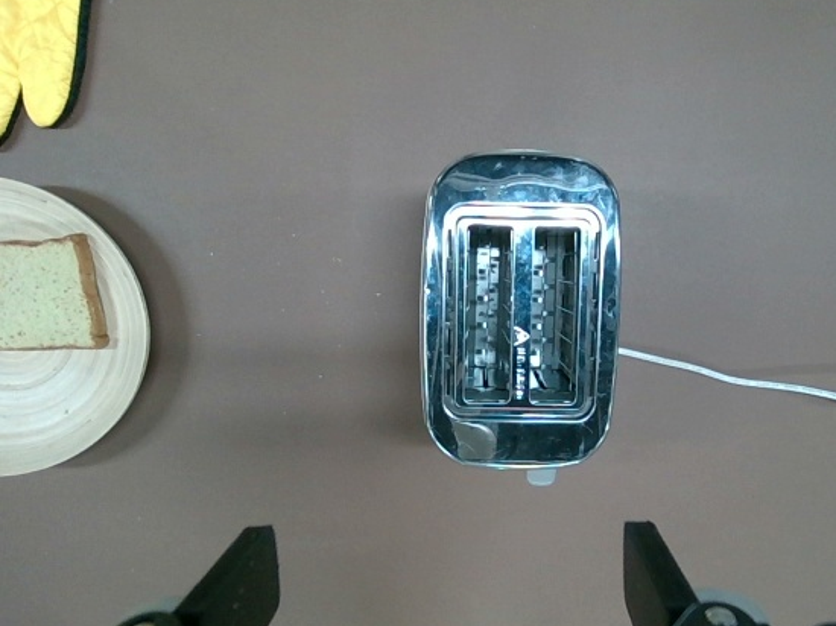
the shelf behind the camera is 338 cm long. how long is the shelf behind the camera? 338 cm
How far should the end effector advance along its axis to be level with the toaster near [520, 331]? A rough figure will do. 303 millimetres
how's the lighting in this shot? it's fairly even and soft, with gentle shadows on the table.
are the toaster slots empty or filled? they're empty
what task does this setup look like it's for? probably making toast
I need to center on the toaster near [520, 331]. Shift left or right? right
